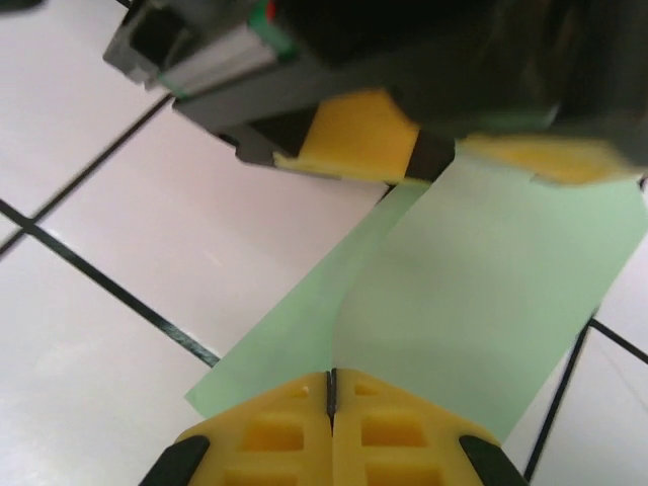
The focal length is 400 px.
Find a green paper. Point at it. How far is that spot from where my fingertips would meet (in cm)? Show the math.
Where the fingertips would meet: pixel (332, 394), depth ≈ 9.3 cm
Green paper: pixel (482, 286), depth ≈ 16.3 cm
Ahead = object depth - fingertip depth = 16.3 - 9.3 = 7.0 cm
Right of the fingertips ≈ 6.3 cm
Down from the fingertips ≈ -1.9 cm
Total distance = √(ahead² + right² + down²) = √(7.0² + 6.3² + (-1.9)²) = 9.6 cm
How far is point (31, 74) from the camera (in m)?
0.161
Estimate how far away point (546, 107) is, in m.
0.038
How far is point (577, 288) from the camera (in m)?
0.171
